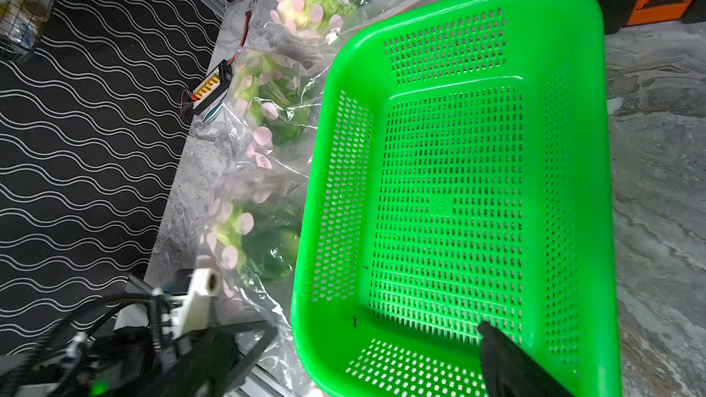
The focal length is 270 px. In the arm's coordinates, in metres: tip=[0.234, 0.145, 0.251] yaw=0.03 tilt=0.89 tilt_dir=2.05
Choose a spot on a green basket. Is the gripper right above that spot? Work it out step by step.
Green basket: at (457, 225)
Where the gripper would land: (461, 303)
Gap right in the image ≈ 0.005 m
Gap up in the image ≈ 0.081 m
Image right, in the arm's axes = (cos(yaw), sin(yaw)) = (cos(0.03), sin(0.03)) = (1.000, 0.030)
Image up, in the arm's axes = (-sin(yaw), cos(yaw)) = (-0.030, 1.000)
Move = gap right × image right + gap up × image up = 0.005 × (1.000, 0.030) + 0.081 × (-0.030, 1.000) = (0.003, 0.081) m
New position = tip + move = (0.234, 0.145) + (0.003, 0.081) = (0.237, 0.226) m
Length of the move = √(0.003² + 0.081²) = 0.081 m
Lined up (within 0.02 m)? 0.081 ≥ 0.02, so no
